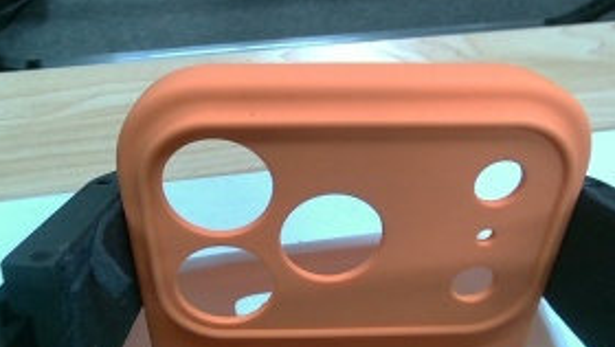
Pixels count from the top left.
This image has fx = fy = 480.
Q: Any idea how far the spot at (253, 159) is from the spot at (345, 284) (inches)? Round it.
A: Around 7 inches, point to point.
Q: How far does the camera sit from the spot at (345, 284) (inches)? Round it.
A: 3 inches from the camera.
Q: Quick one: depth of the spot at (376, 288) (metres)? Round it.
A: 0.08 metres.
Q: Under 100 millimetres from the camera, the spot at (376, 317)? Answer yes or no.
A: yes
